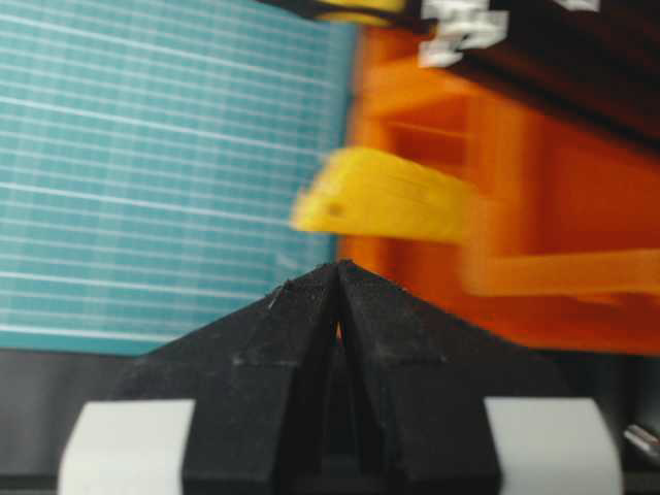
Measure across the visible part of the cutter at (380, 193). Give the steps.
Real span ≈ 3.3 cm
Edge pixels: (377, 236), (384, 150)
Apparent span = sqrt((384 - 377)^2 + (236 - 150)^2) = 86 px
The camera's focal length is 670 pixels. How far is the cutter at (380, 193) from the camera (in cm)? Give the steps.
Depth = focal length * real span / apparent span = 670 * 3.3 / 86 = 25.7 cm
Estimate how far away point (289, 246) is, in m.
0.42
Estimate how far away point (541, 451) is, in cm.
6.9
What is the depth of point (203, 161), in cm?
40.9
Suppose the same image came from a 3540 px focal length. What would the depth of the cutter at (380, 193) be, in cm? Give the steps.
Depth = focal length * real span / apparent span = 3540 * 3.3 / 86 = 135.8 cm
